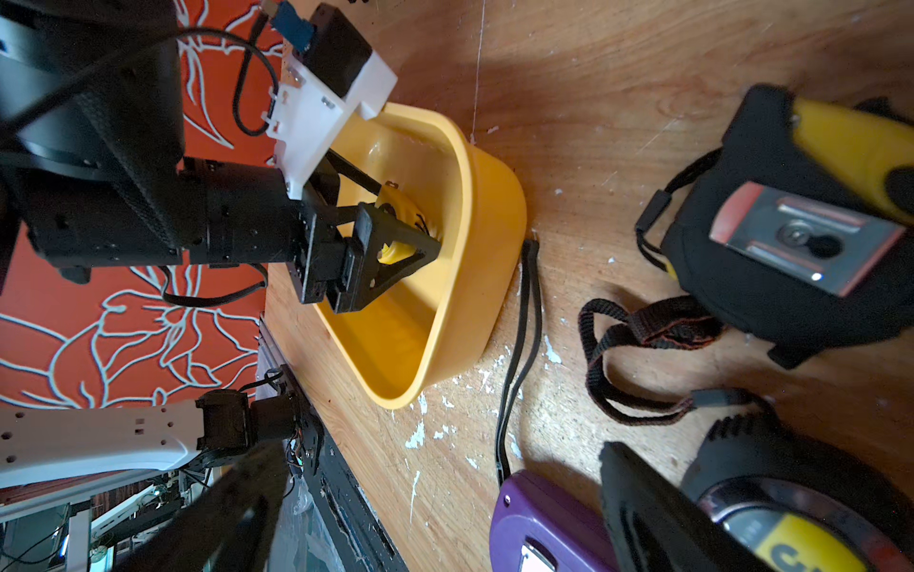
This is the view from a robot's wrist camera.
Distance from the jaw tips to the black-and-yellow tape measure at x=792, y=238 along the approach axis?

Depth-wise, along the approach, the black-and-yellow tape measure at x=792, y=238 lies in front of the fingers by 0.024 m.

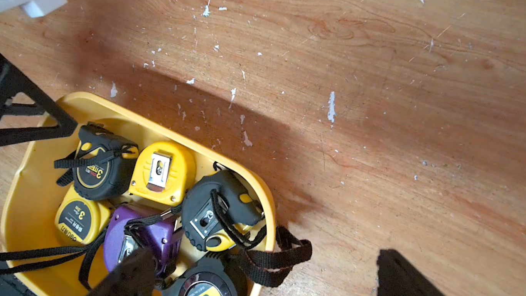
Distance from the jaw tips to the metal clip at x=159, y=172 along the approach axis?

Depth-wise, along the approach, the metal clip at x=159, y=172 lies in front of the fingers by 0.132 m.

